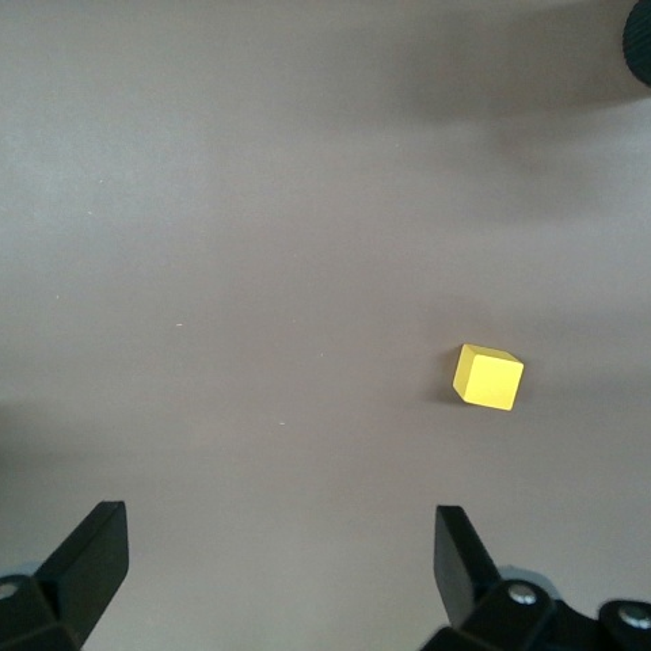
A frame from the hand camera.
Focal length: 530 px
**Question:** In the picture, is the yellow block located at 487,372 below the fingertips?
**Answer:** No

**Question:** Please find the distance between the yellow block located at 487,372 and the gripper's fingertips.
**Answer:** Roughly 38.8 centimetres

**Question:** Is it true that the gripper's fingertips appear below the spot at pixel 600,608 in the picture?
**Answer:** No

